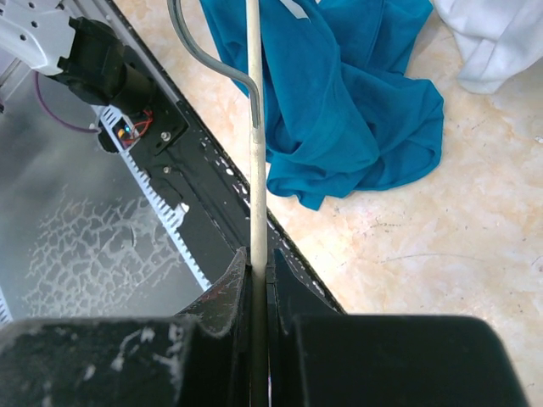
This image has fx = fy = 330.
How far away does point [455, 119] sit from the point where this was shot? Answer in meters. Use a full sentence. From where the picture was taken, point [455, 119] is about 0.358 meters away.
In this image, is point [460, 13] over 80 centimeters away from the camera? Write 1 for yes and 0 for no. 0
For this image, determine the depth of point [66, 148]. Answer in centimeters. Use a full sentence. Along the camera's viewing axis, point [66, 148] is 57.0 centimeters out.
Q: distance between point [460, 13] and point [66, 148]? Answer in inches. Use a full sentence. The distance from point [460, 13] to point [66, 148] is 23.9 inches.
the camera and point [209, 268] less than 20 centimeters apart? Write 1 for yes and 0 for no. 0
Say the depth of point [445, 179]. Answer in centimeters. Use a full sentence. The z-distance from the camera to point [445, 179] is 35.5 centimeters.
